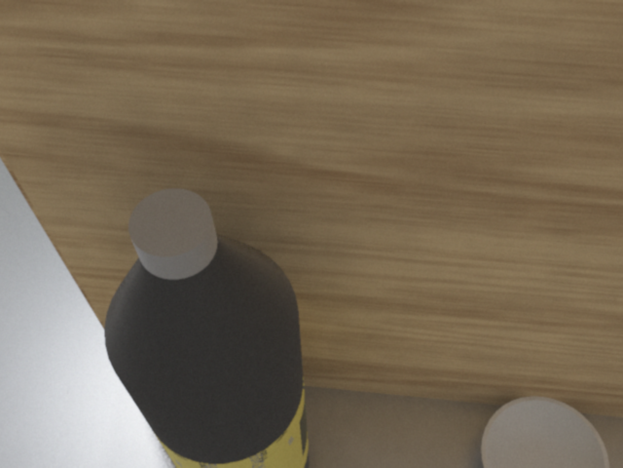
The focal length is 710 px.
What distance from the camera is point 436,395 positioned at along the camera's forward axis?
1.755 feet

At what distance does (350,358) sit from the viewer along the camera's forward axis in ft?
1.624

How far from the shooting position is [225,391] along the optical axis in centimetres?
29.6

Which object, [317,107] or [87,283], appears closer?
[317,107]

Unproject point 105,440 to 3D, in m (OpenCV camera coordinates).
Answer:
(-0.153, 0.153, 0.528)

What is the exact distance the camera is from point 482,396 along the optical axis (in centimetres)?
52.6

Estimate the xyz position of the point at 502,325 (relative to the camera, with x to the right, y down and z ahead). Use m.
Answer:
(0.116, 0.055, 0.428)

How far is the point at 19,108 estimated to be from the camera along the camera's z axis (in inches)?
12.24

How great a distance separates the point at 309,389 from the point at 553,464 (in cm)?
18.6

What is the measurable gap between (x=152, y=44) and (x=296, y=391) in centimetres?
18.3

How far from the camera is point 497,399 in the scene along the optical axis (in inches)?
20.78

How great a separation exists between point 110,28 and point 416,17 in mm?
113

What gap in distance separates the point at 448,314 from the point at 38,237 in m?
0.384

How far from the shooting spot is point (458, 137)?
0.963 ft

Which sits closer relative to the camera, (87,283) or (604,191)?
(604,191)

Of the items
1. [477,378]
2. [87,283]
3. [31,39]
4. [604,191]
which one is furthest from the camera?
[477,378]

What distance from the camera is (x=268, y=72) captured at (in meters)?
0.275
